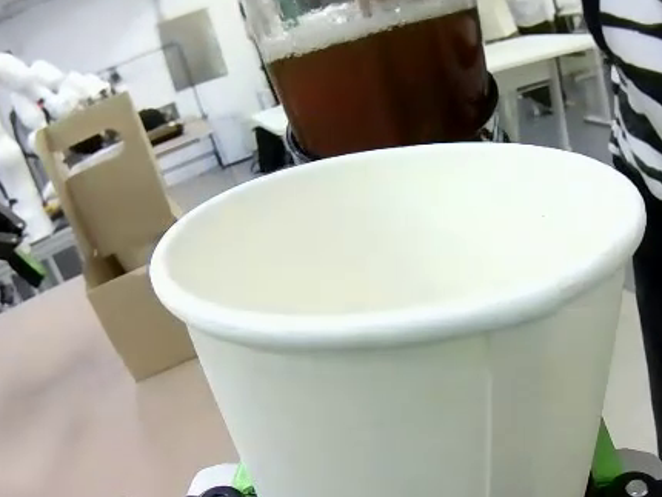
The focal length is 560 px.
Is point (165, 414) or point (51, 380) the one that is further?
point (51, 380)

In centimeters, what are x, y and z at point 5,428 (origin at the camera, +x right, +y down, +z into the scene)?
(-31.4, 16.5, 45.2)

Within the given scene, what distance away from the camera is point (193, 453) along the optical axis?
34.2 centimetres

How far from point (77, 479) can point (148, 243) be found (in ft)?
0.791

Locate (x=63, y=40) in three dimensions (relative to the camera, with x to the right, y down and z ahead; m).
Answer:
(-3.055, -2.326, 5.539)

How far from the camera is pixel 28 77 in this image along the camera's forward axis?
6.352ft

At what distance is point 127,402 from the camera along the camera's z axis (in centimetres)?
42.7

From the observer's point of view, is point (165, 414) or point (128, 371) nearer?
point (165, 414)

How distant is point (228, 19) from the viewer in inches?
235.74

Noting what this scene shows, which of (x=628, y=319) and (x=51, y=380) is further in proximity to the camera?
(x=628, y=319)

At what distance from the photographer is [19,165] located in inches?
73.69

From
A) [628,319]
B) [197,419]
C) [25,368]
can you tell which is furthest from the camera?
[628,319]

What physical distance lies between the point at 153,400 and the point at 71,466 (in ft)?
0.282

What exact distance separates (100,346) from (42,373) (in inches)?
2.99

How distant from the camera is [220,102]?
6.208 m

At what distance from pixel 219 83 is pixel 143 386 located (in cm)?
614.0

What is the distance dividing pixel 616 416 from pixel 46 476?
4.679 ft

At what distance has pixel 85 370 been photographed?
1.660ft

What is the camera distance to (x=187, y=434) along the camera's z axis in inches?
14.31

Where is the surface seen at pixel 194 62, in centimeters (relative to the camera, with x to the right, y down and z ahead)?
(-157.5, -210.0, 601.5)

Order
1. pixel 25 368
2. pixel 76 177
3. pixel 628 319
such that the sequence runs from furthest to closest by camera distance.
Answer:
1. pixel 628 319
2. pixel 25 368
3. pixel 76 177

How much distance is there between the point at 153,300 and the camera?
1.430ft
